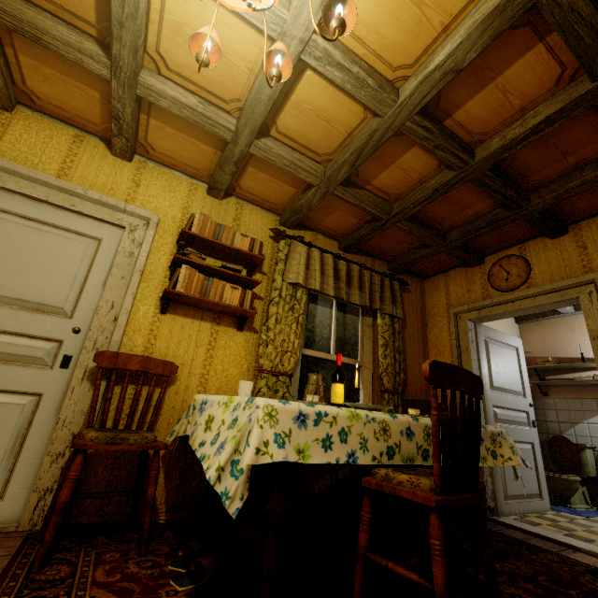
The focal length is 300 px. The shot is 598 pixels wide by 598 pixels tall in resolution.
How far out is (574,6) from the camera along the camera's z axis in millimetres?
1467

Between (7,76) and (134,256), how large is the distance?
1500mm

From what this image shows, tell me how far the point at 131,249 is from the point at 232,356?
4.15 ft

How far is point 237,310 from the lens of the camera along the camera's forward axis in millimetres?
2645

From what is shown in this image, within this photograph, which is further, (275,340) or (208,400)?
(275,340)

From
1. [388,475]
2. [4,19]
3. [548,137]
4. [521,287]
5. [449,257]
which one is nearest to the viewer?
[388,475]

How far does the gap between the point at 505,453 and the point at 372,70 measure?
105 inches

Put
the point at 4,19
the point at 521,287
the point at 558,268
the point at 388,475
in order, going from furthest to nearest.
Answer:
the point at 521,287 → the point at 558,268 → the point at 4,19 → the point at 388,475

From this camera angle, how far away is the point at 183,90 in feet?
7.08

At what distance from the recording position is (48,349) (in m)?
2.13

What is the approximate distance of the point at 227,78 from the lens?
81.1 inches

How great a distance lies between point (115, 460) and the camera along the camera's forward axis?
6.95 ft

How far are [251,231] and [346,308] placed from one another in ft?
4.77

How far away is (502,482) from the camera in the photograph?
128 inches

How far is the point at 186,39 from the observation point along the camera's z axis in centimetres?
187

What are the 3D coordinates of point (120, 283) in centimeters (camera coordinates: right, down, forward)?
(-145, -12, 242)

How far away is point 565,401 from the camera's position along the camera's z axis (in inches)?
189

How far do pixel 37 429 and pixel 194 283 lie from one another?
142 centimetres

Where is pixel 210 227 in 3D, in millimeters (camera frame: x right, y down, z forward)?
(-798, -646, 2703)

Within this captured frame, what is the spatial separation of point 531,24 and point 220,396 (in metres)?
2.64

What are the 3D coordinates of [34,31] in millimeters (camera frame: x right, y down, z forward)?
(-1597, -1614, 1803)

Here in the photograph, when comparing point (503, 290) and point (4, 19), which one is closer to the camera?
point (4, 19)

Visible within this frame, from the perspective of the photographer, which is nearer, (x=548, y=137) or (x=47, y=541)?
(x=47, y=541)
